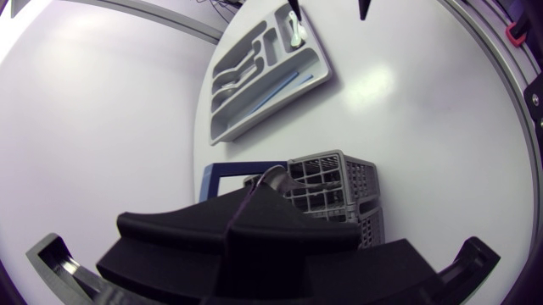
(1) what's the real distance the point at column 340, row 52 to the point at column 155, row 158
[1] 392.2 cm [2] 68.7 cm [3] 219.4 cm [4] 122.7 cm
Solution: 2
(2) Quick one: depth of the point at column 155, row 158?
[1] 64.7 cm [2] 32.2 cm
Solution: 1
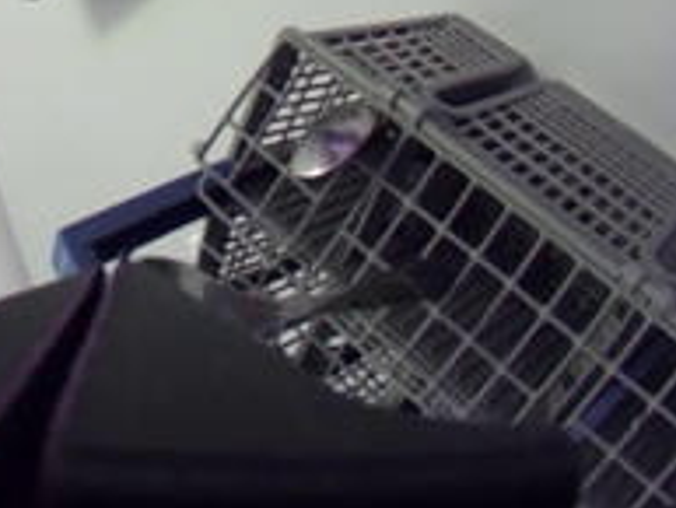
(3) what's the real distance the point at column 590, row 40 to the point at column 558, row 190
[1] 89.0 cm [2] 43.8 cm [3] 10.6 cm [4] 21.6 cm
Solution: 3
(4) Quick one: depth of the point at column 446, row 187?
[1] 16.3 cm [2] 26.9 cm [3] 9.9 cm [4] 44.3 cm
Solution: 2
